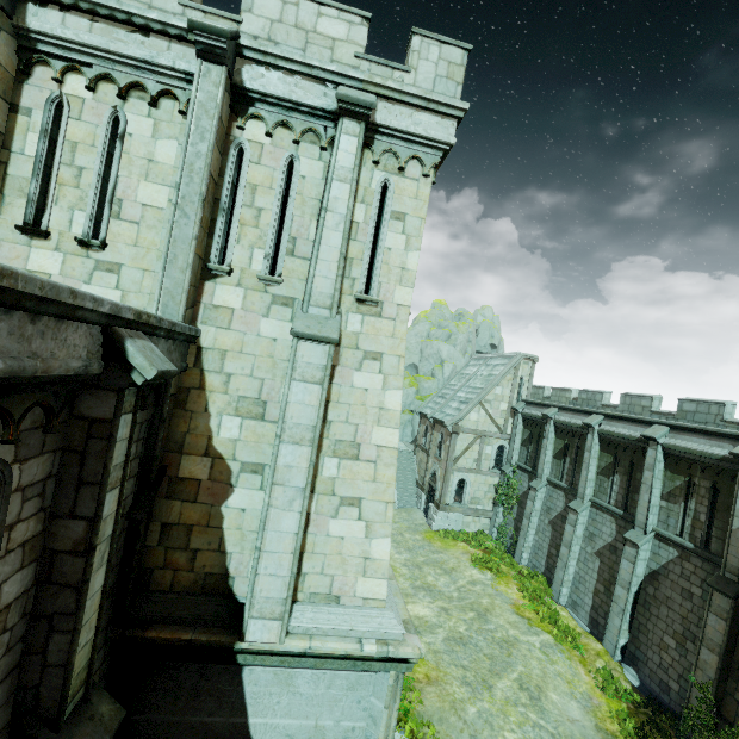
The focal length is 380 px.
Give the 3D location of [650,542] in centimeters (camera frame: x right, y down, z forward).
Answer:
(1176, 726, 1585)

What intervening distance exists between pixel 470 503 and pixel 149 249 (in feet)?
85.1

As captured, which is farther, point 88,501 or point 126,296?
point 126,296

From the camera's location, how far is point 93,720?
4.63m

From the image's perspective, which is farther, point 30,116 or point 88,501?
point 30,116

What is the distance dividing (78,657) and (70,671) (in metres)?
0.18

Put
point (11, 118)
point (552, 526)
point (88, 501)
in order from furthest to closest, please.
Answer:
point (552, 526) → point (11, 118) → point (88, 501)

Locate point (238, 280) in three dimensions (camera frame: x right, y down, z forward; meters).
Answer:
(-2.52, -1.72, 7.41)

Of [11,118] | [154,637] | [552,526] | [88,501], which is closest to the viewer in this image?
[88,501]

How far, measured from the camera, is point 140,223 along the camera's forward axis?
716 cm

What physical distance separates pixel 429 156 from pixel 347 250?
2613 millimetres

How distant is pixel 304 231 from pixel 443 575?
19.8m

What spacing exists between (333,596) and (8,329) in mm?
6686

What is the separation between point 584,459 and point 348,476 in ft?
56.9

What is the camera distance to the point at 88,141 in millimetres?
7025

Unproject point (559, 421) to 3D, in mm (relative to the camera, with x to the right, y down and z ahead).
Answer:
(11366, 3086, 22681)

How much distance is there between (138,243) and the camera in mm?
7157

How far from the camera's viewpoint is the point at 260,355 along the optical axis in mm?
7396

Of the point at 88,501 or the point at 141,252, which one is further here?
the point at 141,252

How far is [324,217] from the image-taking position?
23.9ft

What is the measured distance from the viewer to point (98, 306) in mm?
3834

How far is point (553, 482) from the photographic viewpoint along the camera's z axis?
73.7ft

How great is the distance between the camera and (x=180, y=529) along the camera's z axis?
22.9 feet
